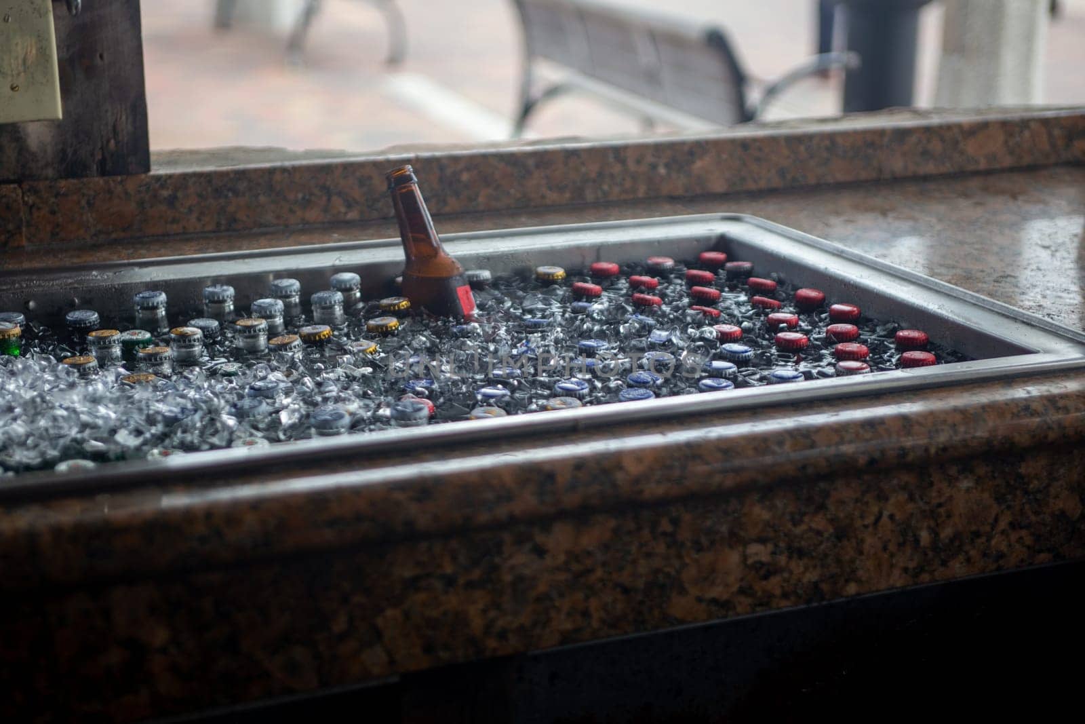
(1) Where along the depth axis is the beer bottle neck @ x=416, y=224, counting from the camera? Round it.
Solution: 1.7 metres
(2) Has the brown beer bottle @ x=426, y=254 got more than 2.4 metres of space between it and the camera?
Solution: No
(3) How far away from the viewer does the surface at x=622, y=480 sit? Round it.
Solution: 1.3 metres
